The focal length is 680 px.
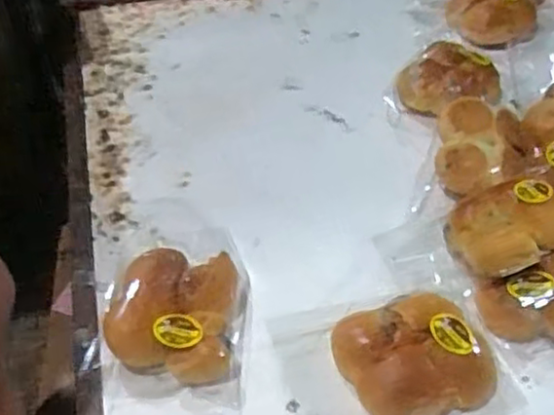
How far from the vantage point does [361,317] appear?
1.931 ft

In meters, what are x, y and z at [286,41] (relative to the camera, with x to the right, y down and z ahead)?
(0.013, -0.221, 0.908)

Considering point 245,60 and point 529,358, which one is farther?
point 245,60

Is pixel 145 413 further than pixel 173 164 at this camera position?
No

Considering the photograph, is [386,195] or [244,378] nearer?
[244,378]

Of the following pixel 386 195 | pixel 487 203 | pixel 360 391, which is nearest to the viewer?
pixel 360 391

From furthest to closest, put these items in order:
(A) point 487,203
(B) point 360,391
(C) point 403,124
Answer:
(C) point 403,124
(A) point 487,203
(B) point 360,391

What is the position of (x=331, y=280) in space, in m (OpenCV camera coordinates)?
(0.052, 0.069, 0.650)

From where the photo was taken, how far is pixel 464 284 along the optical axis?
0.622 m

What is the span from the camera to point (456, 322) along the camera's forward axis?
1.874ft

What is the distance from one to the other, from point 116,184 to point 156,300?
0.189m

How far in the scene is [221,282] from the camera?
620 millimetres

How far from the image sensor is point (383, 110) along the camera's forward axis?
80.3 centimetres

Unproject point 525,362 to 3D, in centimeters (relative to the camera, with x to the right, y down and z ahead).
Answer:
(21.9, 13.7, 59.8)

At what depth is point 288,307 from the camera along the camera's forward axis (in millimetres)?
631

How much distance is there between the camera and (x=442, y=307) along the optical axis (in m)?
0.589

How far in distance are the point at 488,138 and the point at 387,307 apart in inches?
9.32

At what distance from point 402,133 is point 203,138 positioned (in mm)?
228

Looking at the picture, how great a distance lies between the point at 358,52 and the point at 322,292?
390mm

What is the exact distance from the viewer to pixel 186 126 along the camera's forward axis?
79.6 cm

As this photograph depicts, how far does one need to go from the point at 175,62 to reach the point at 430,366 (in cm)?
51.1

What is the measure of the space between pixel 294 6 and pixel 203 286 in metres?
0.503

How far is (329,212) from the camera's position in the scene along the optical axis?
709 mm
